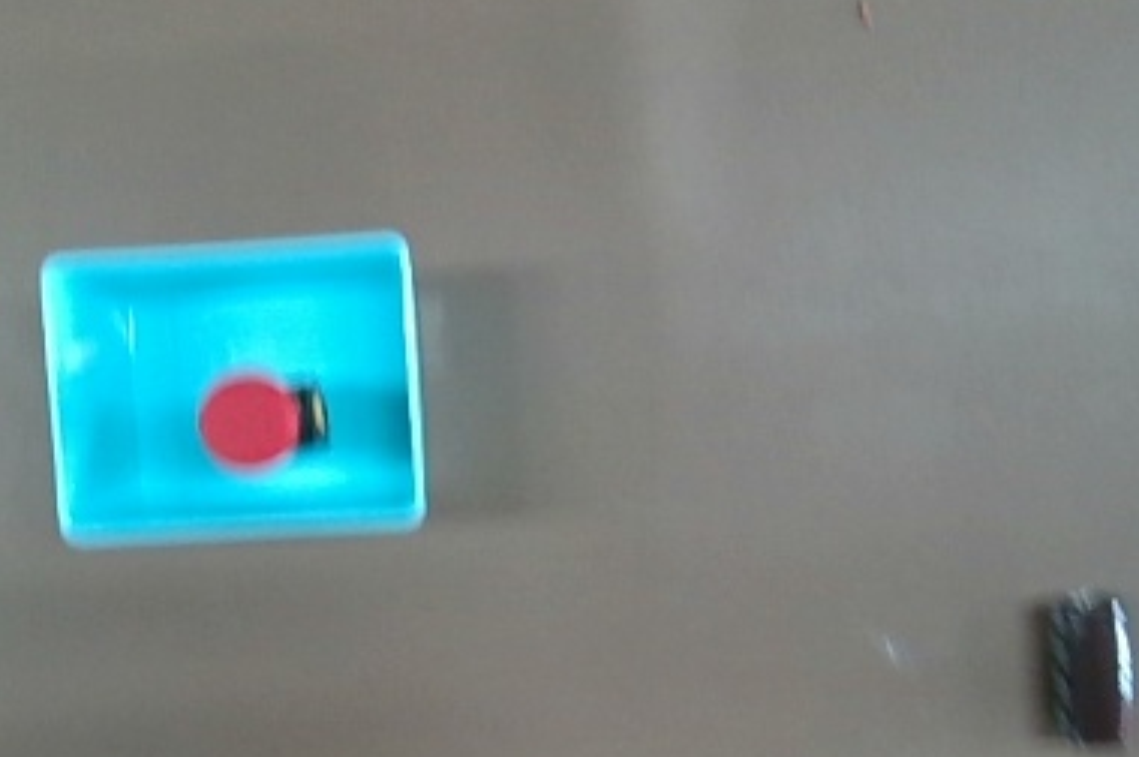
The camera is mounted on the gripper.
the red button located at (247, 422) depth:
439 millimeters
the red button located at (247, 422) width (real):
38 millimeters
